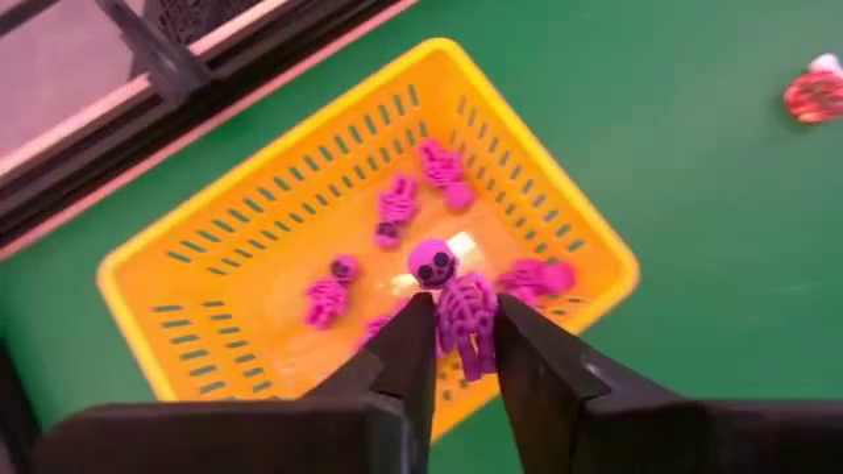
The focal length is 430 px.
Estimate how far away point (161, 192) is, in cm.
21.4
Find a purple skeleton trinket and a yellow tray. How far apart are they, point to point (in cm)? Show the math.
Purple skeleton trinket: pixel (326, 291), depth ≈ 19.8 cm
Yellow tray: pixel (203, 282), depth ≈ 19.0 cm
Gap across the image ≈ 5.4 cm
Depth gap = 19.8 - 19.0 = 0.8 cm
Distance = √(gap across the image² + depth gap²) = √(5.4² + 0.8²) = 5.5 cm
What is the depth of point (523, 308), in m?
0.10
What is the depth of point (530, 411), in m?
0.07
